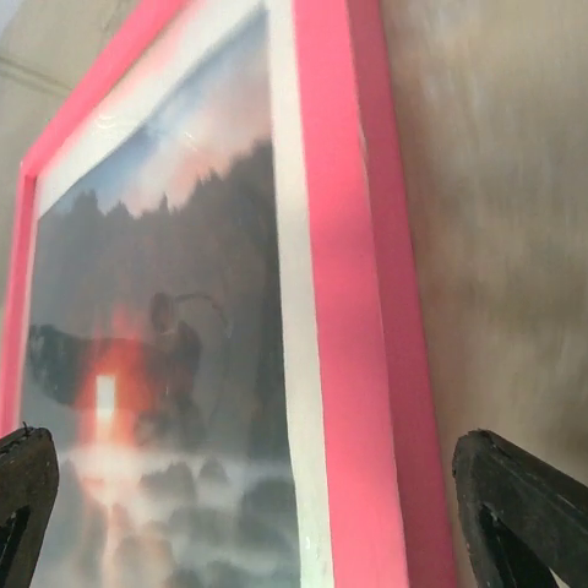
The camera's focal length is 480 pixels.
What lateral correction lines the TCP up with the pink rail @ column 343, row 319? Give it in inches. 0.9 inches right
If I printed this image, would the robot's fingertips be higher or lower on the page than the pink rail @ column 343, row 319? lower
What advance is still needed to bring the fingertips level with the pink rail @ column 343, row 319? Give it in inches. 1.5 inches
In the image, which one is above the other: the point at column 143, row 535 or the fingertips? the fingertips
